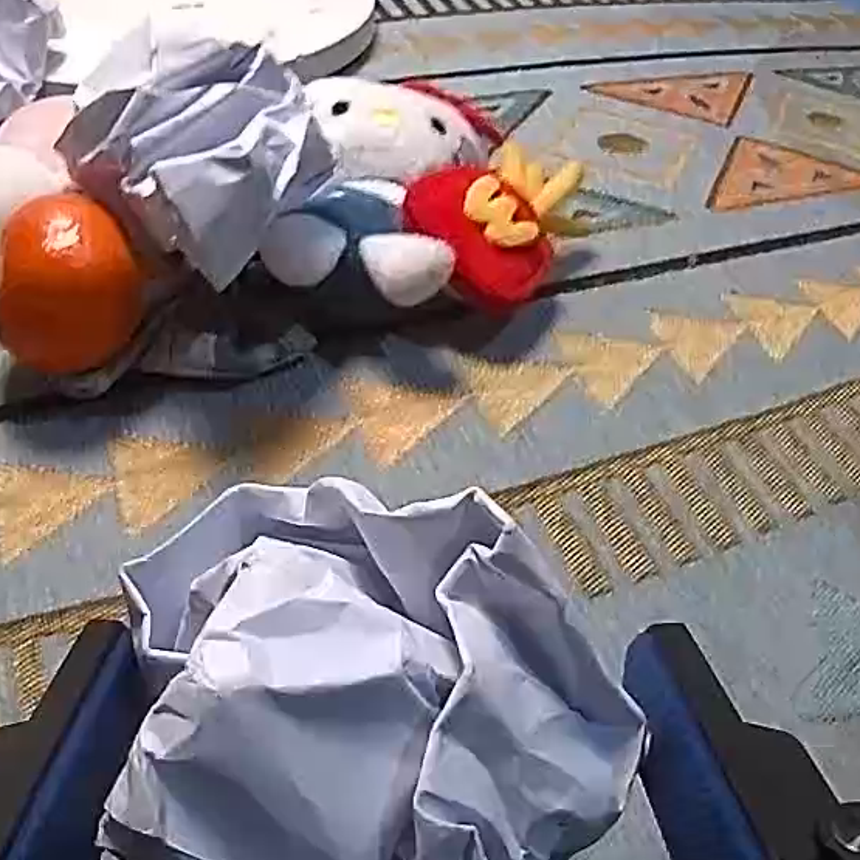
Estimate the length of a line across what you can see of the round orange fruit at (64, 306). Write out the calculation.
True size ≈ 3.8 cm
Edge pixels: (59, 374), (74, 193)
Size in the image = sqrt((74 - 59)^2 + (374 - 193)^2) = 182 px
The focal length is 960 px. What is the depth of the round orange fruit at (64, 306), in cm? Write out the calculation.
Distance from the camera = focal length * true size / size in the image = 960 * 3.8 / 182 = 20.0 cm
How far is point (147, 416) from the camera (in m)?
0.207
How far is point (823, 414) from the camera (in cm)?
21.3
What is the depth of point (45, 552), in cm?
17.8
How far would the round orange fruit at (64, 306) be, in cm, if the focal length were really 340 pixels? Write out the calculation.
Distance from the camera = focal length * true size / size in the image = 340 * 3.8 / 182 = 7.1 cm
